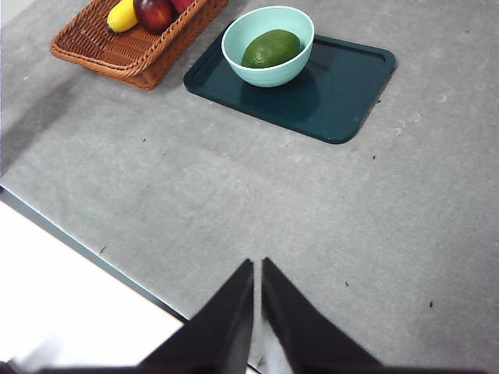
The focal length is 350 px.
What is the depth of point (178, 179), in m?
0.435
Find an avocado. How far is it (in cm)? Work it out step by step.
Location: (270, 47)
Edge pixels: (243, 58), (299, 39)
Size in pixels = sqrt((299 - 243)**2 + (58 - 39)**2) = 59 px
Actual size ~ 7.6 cm
Depth = focal length * actual size / size in pixels = 350 * 7.6 / 59 = 45.1 cm
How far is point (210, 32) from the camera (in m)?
0.570
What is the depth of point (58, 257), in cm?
41.0
